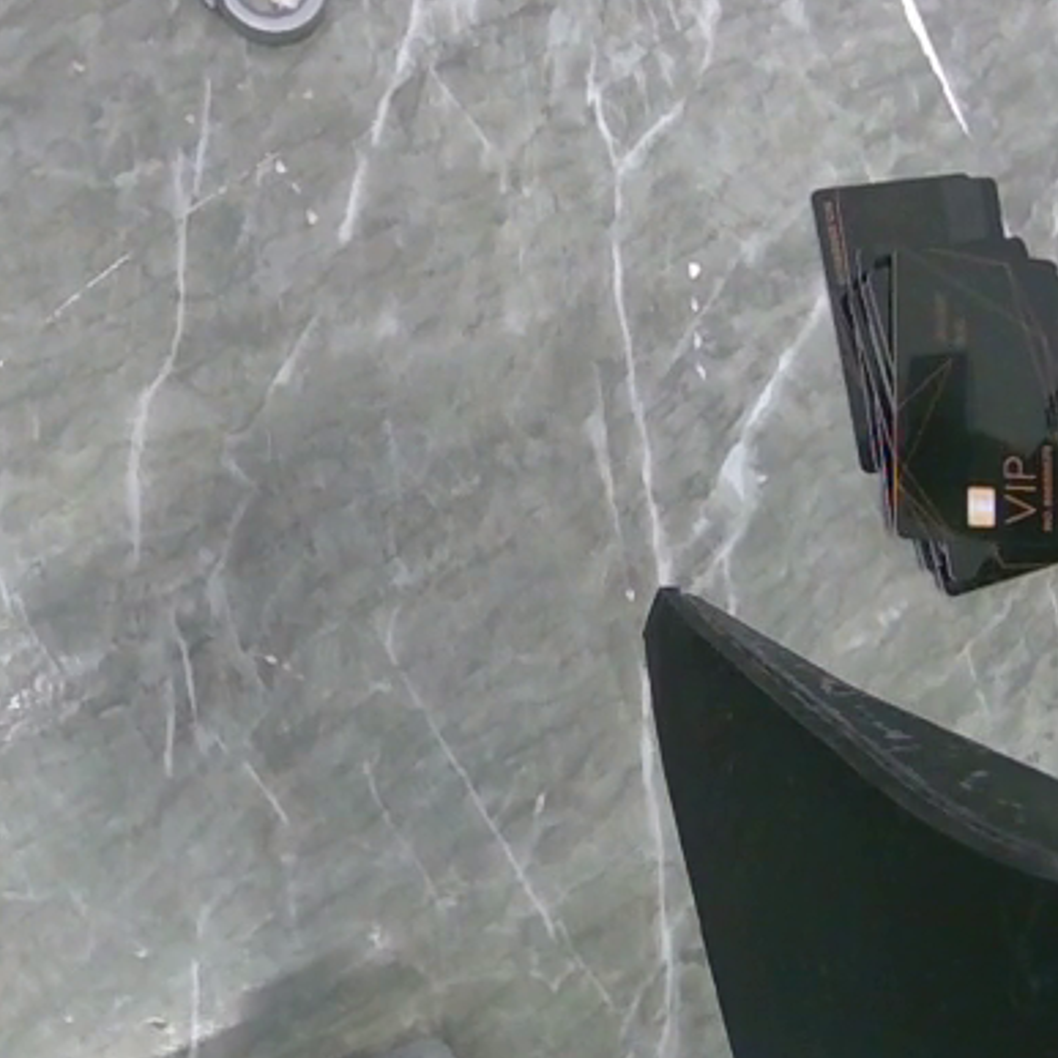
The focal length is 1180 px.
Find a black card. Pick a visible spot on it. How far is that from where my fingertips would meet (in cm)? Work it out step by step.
Where the fingertips would meet: pixel (306, 613), depth: about 14.9 cm
Black card: pixel (999, 466), depth: about 34.4 cm
Ahead = object depth - fingertip depth = 34.4 - 14.9 = 19.5 cm
Right of the fingertips: about 19.5 cm
Down from the fingertips: about -2.0 cm
Straight-line distance = sqrt(ahead^2 + right^2 + down^2) = sqrt(19.5^2 + 19.5^2 + (-2.0)^2) = 27.6 cm
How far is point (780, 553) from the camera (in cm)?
33.9
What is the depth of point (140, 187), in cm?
31.9
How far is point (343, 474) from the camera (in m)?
0.32
